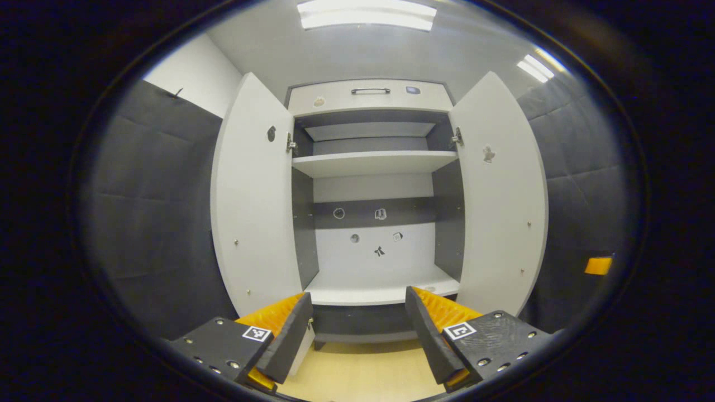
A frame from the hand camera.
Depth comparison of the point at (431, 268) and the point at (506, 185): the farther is the point at (431, 268).
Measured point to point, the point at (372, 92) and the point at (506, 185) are 44 cm apart.
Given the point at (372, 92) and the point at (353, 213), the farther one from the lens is the point at (353, 213).
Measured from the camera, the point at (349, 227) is 68 cm away.
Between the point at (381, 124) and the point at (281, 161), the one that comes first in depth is the point at (281, 161).
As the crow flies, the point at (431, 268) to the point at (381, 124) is 67 cm.
